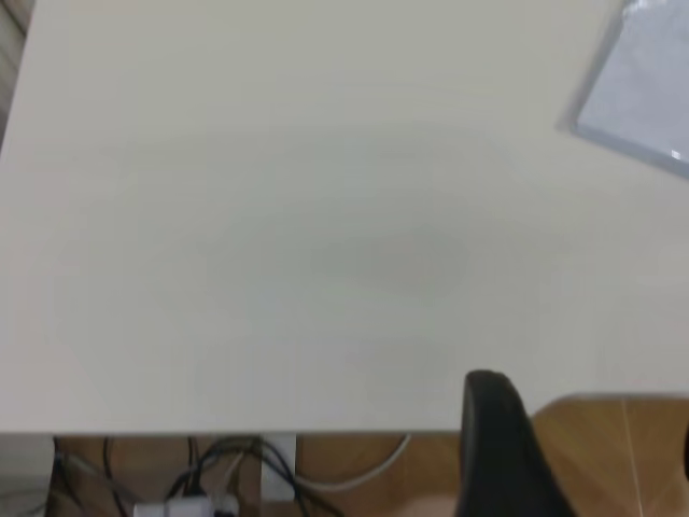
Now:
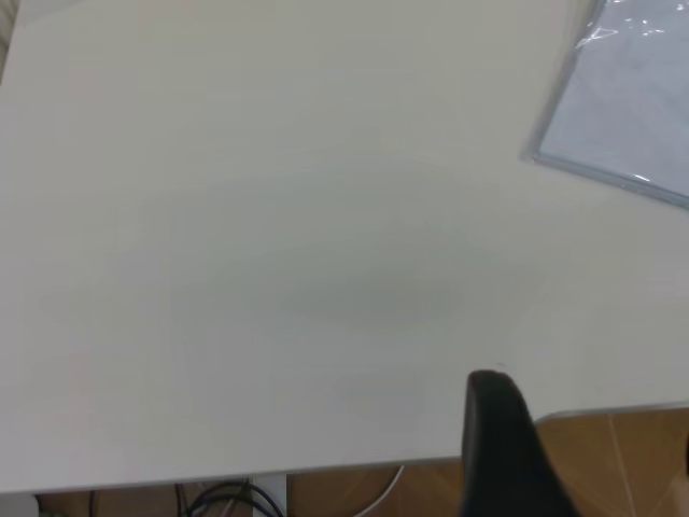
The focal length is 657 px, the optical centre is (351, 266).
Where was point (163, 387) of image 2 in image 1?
[170, 338]
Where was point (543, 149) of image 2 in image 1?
[581, 121]
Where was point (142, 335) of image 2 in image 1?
[152, 285]
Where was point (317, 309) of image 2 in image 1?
[330, 272]
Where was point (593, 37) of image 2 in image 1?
[641, 4]
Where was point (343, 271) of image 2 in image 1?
[360, 235]
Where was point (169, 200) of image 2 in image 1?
[187, 150]
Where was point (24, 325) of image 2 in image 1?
[35, 266]
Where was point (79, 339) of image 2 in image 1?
[89, 284]
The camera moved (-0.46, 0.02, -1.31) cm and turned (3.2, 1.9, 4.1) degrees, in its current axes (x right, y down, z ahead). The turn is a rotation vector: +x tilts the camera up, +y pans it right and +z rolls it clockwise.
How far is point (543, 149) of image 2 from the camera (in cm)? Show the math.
In image 1: (581, 121)
Lens distortion: small
Without the rotation = (581, 121) rotated by (-3.2, -1.9, -4.1) degrees = (545, 145)
Disparity in y = 145 - 149 = -4 px, too small to triangulate
Depth by eye ≈ 54.6 cm
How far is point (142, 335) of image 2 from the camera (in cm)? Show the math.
In image 1: (152, 285)
Lens distortion: small
Without the rotation = (152, 285) rotated by (-3.2, -1.9, -4.1) degrees = (130, 337)
Disparity in x = 130 - 142 = -12 px
Pixels from centre = 130 - 351 = -221 px
Depth = (focal length · move right - pixels from centre · move ahead) / disparity = (657 · (-0.46) - (-221) · (-1.31)) / (-12) = (-302.22 - 289.51) / (-12) = -591.73 / (-12) = 49.3 cm
